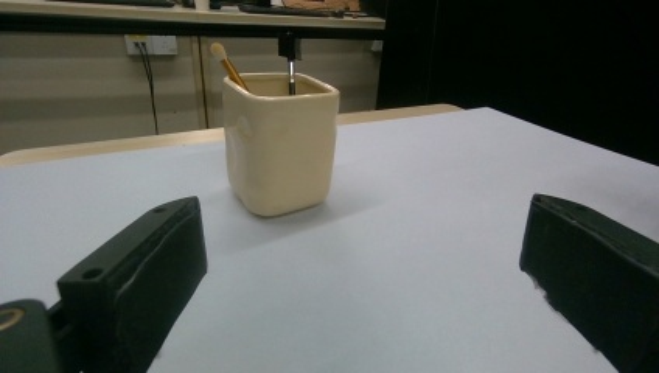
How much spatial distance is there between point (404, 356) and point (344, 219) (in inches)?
5.42

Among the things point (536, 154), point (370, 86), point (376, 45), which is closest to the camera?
point (536, 154)

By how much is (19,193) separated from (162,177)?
118 millimetres

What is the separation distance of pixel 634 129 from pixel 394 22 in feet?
2.952

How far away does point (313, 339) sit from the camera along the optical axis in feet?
0.667

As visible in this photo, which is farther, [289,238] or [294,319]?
[289,238]

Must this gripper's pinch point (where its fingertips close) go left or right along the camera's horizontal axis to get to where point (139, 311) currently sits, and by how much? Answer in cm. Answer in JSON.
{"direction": "left", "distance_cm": 4.5}

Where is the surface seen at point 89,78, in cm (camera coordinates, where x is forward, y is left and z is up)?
(117.3, 84.6, 37.9)

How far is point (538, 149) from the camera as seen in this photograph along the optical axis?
0.519 m

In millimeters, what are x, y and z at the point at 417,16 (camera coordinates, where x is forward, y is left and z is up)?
(1395, -361, 708)

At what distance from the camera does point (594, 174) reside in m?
0.451

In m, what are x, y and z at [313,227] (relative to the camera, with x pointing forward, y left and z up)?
(0.299, 0.015, -0.036)

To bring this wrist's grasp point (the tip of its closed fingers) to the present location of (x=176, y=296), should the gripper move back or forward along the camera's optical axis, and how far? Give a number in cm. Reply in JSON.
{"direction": "back", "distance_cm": 3.9}

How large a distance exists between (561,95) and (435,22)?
625mm

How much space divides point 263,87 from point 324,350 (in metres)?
0.232

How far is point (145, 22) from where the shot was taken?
91.1cm

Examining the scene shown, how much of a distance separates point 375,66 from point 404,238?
1806 millimetres

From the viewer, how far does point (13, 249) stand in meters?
0.245

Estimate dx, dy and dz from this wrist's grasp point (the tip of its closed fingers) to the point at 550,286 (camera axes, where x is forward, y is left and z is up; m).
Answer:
(-0.033, -0.044, -0.017)

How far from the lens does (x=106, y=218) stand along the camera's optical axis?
11.18 inches

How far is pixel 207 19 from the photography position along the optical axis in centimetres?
129.6

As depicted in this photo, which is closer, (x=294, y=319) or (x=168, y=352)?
(x=168, y=352)

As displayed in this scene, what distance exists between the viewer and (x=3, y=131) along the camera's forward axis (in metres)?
1.099

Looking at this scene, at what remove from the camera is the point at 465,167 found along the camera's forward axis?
1.444 ft

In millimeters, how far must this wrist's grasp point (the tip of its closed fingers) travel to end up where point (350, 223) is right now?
199

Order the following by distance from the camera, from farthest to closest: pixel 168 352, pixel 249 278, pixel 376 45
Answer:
pixel 376 45 > pixel 249 278 > pixel 168 352

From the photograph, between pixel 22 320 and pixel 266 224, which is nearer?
pixel 22 320
